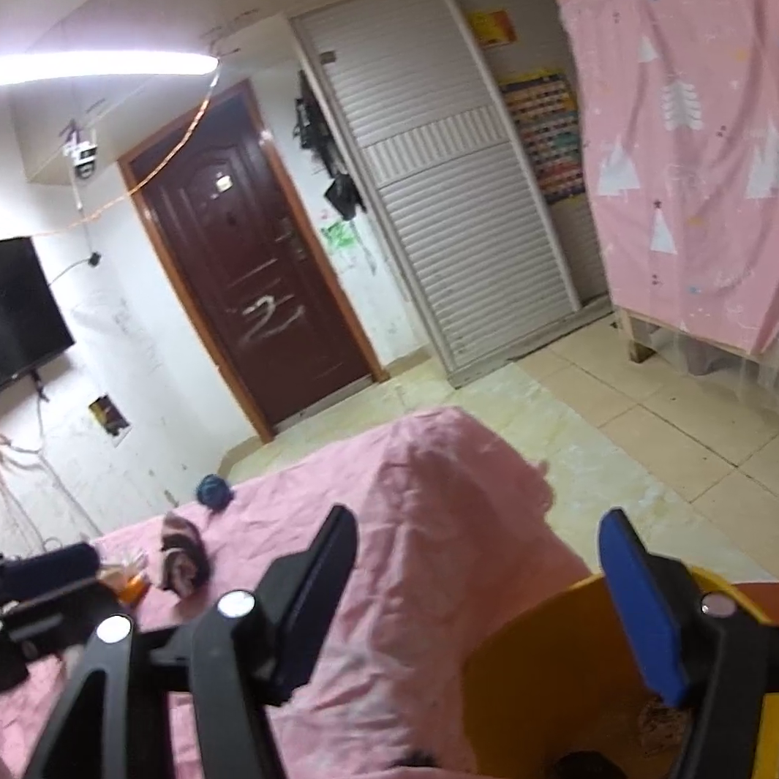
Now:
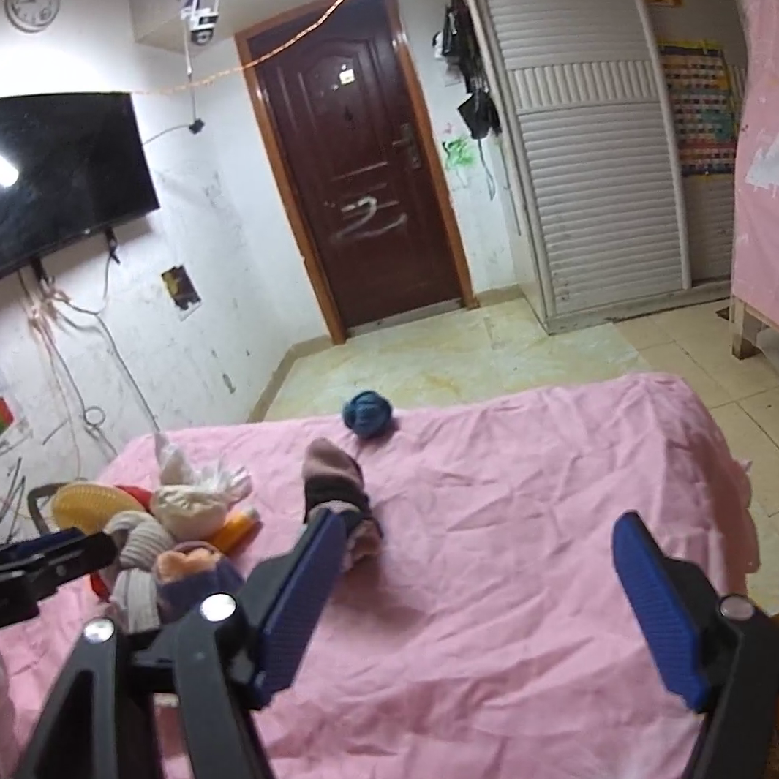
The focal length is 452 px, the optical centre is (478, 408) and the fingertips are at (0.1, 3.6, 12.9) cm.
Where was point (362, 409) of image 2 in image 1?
[206, 488]
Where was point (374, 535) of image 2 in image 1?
[188, 565]
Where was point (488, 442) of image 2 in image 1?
[282, 494]
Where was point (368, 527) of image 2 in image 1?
[182, 559]
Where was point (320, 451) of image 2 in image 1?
[167, 521]
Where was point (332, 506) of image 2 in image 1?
[166, 552]
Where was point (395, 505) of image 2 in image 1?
[222, 550]
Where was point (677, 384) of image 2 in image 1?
[445, 413]
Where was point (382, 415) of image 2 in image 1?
[220, 490]
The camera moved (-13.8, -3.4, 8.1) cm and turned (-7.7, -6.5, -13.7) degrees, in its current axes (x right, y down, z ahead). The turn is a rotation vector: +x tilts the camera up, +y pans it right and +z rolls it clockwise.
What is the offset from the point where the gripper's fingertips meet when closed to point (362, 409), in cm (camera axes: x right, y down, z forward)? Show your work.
Same point in image 1: (206, 488)
Lens distortion: too large to triangulate
Depth by eye ≈ 31.6 cm
Right of the camera ≈ -8.3 cm
Down from the camera ≈ 0.1 cm
Offset = (right, down, depth) - fingertips = (-8.3, 0.1, 31.6) - (0.1, 3.6, 12.9) = (-8.4, -3.5, 18.7) cm
Between the fingers? no
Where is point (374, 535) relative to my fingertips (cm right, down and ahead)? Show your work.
Same point in image 1: (188, 565)
Lens distortion: too large to triangulate
Depth by eye ≈ 20.1 cm
Right of the camera ≈ -4.9 cm
Down from the camera ≈ 5.9 cm
Offset = (right, down, depth) - fingertips = (-4.9, 5.9, 20.1) - (0.1, 3.6, 12.9) = (-5.0, 2.3, 7.2) cm
Between the fingers? no
